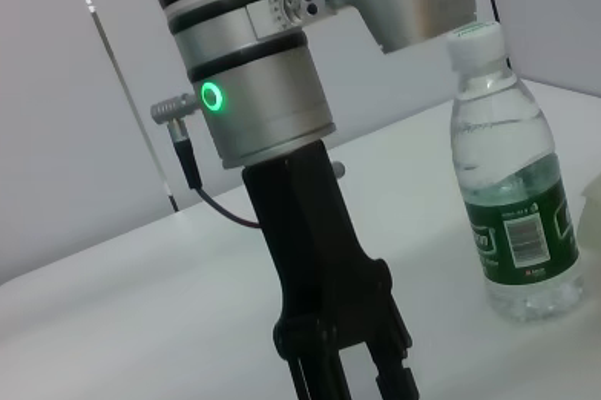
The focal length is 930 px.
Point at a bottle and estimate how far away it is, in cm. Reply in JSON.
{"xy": [508, 170], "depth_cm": 52.6}
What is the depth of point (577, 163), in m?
0.77
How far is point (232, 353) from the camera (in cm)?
64.3
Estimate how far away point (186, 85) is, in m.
0.95
